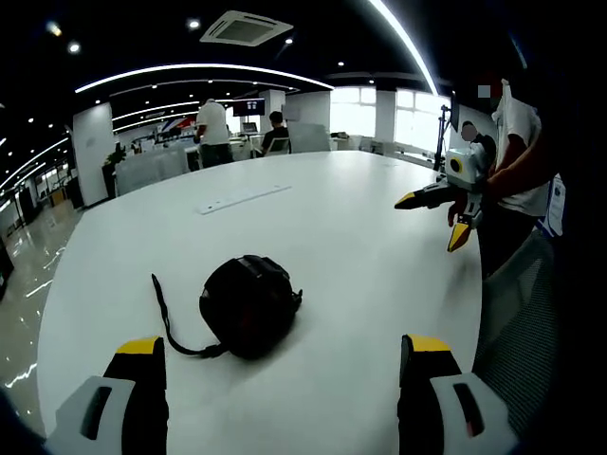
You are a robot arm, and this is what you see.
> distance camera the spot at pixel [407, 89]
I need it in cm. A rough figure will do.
360 centimeters.
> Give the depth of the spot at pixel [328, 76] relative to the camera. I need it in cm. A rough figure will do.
446 centimeters.
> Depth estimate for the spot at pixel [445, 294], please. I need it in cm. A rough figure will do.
23 centimeters.
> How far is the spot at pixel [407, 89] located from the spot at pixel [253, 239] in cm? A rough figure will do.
604 centimeters.
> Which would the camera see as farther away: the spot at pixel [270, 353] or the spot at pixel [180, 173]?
The spot at pixel [180, 173].
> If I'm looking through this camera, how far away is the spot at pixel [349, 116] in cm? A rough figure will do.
516 centimeters.
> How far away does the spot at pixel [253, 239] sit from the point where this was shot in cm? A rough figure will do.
36 centimeters.
